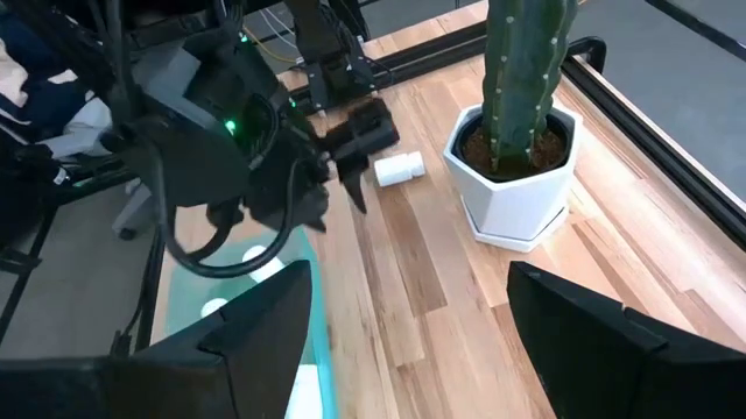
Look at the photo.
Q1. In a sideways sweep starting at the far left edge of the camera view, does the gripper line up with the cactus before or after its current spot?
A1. after

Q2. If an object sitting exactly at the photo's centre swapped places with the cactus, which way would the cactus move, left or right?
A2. left

